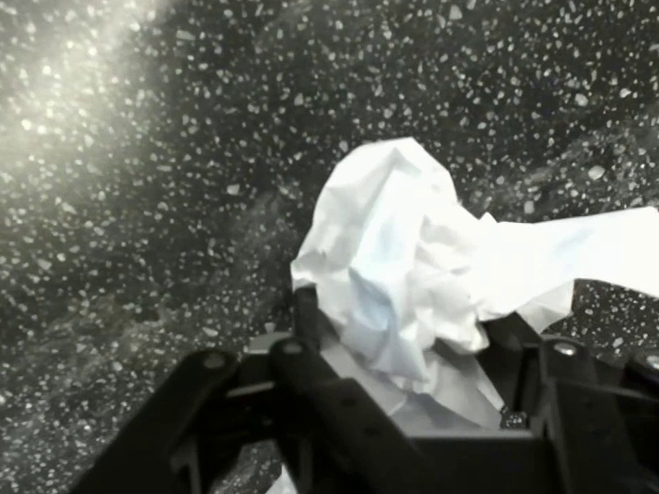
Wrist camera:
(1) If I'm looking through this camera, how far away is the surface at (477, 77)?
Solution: 15.5 cm.
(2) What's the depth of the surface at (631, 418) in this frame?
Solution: 10.4 cm.
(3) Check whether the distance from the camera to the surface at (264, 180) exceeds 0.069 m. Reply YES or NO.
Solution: YES.
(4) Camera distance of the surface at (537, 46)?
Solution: 15.5 cm.
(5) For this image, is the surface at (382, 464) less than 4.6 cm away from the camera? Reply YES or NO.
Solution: NO.
